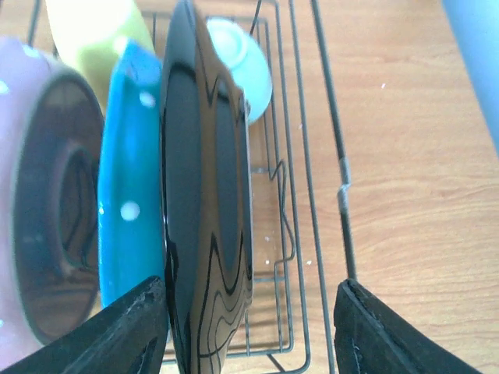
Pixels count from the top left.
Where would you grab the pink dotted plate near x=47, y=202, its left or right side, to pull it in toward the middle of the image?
Right.
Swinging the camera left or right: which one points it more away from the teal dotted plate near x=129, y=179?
Right.
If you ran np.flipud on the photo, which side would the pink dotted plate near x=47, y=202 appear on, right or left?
Left.
